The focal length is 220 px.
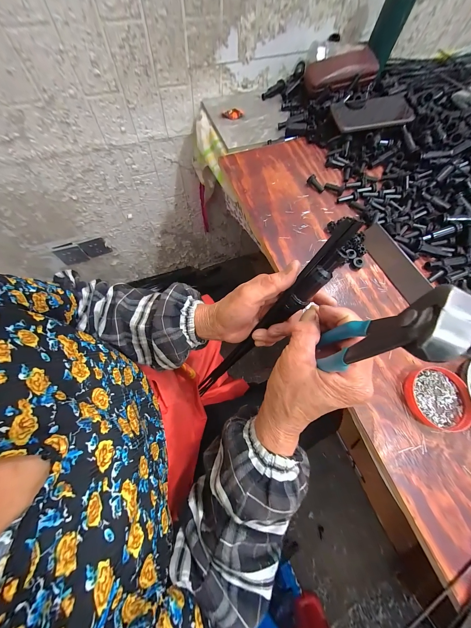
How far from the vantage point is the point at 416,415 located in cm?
29.3

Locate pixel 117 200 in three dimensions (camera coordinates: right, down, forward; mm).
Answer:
(-389, -374, 708)

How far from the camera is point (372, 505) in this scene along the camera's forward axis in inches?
35.17

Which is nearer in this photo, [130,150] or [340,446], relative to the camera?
[130,150]

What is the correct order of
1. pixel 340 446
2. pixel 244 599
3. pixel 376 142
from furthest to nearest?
pixel 340 446, pixel 376 142, pixel 244 599

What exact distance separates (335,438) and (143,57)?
1.37 meters

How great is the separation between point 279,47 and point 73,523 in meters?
0.89

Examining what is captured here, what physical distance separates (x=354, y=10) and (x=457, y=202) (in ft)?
1.75

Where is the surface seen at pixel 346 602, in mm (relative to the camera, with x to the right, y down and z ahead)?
(398, 1033, 772)

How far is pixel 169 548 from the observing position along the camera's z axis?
0.20 m

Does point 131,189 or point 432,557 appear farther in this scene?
point 131,189

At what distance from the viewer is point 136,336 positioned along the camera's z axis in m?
0.28

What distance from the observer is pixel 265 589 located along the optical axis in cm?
18.7

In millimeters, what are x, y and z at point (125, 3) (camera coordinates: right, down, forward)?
(-199, -561, 390)

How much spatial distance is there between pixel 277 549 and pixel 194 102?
2.854 ft

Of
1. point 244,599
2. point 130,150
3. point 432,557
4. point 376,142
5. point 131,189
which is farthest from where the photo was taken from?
point 131,189

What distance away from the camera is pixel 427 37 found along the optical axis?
62.6cm

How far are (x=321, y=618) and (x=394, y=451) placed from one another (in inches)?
37.88

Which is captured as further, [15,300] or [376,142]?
[376,142]

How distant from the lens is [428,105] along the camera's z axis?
0.49 meters

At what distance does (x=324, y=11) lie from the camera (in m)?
0.49

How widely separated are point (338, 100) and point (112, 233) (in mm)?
790

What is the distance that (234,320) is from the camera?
240 mm
